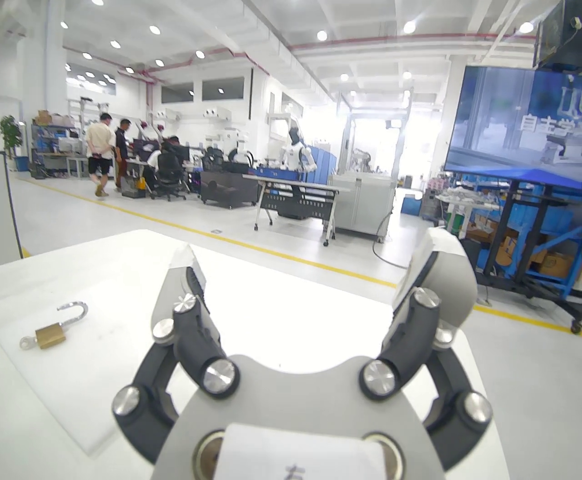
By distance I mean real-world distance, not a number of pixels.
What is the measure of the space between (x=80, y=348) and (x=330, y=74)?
724.5 centimetres

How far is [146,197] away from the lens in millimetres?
4790

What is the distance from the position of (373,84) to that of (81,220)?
23.739 ft

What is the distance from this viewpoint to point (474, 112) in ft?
5.12

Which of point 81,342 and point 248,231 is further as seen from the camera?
point 248,231

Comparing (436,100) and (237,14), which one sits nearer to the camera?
(237,14)

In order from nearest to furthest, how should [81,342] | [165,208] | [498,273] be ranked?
[81,342] < [498,273] < [165,208]

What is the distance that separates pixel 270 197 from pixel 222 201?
1.81 m

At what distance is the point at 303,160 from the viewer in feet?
12.23

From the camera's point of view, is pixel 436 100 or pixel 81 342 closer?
pixel 81 342

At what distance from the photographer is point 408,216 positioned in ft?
18.15

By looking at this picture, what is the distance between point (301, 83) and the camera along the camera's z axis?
552.3 cm

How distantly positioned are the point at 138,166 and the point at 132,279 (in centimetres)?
557.4

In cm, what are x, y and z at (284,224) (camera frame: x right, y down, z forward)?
(-11.4, -11.4, 364.4)

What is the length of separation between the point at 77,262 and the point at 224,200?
424.5 cm

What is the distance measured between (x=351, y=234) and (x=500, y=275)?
6.147 ft

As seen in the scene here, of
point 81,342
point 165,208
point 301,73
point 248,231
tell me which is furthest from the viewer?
point 301,73

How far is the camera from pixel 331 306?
46.6cm

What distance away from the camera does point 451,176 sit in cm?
488.6

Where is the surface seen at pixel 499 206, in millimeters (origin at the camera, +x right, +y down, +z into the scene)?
(2258, -273, 2219)

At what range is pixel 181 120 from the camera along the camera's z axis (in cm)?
668.0

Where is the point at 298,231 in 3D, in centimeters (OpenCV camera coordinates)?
(12.0, 0.0, 334.1)

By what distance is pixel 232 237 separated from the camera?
281.9cm
